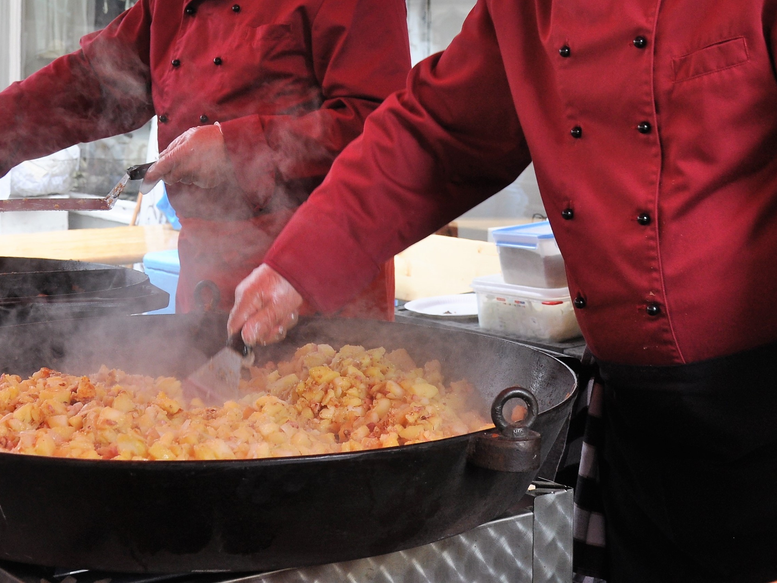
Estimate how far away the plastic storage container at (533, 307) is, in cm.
236.9
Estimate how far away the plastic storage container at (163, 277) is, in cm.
382.0
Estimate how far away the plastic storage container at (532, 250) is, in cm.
237.3
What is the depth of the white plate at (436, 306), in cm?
286.1
